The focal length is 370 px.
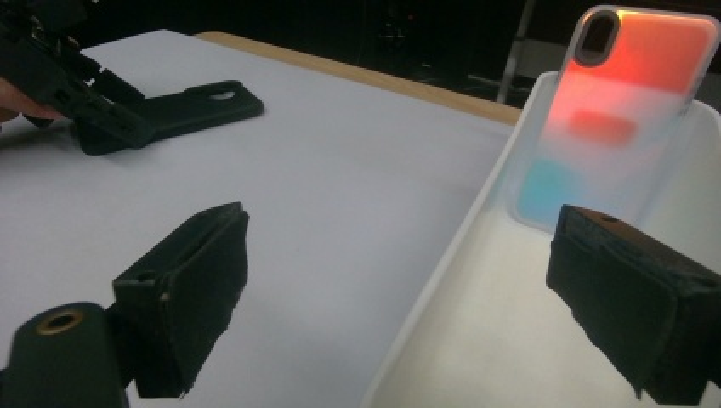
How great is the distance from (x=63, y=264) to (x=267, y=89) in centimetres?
28.2

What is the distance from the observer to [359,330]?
0.662 feet

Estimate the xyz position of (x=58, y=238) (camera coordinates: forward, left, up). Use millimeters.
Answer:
(241, 197, -23)

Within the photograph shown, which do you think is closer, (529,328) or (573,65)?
(529,328)

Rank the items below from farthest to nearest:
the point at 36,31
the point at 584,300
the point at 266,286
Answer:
the point at 36,31
the point at 266,286
the point at 584,300

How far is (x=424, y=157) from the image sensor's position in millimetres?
338

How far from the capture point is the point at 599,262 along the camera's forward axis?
0.256 ft

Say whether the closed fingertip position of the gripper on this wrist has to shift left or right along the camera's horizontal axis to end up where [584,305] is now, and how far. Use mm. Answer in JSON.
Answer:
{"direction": "right", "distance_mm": 42}

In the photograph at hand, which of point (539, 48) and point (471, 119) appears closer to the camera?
point (471, 119)

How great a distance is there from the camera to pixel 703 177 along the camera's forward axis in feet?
0.65

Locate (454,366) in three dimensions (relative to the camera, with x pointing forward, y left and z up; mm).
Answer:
(188, -49, -83)

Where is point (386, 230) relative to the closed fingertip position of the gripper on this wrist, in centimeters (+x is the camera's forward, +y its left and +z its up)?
(15.1, -1.1, -1.3)

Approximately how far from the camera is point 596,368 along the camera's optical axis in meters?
0.19

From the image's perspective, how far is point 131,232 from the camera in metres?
0.25

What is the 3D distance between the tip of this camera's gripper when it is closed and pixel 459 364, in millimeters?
116

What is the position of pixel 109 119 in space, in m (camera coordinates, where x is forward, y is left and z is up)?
(0.293, 0.200, 0.067)

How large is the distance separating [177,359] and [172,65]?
50.9 cm

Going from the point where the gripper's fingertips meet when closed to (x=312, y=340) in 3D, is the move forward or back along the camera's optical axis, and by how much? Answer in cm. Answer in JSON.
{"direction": "forward", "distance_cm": 8.3}

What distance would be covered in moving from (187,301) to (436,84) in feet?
6.92

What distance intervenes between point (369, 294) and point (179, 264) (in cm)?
16.4

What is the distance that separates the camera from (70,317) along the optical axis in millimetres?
60

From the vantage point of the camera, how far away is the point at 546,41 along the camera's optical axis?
57.89 inches

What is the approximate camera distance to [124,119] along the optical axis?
0.984 feet

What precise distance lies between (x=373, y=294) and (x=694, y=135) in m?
0.21

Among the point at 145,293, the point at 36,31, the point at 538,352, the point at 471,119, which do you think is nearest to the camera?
the point at 145,293

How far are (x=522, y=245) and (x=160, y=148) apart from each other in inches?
12.17

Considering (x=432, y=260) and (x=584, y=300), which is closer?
(x=584, y=300)
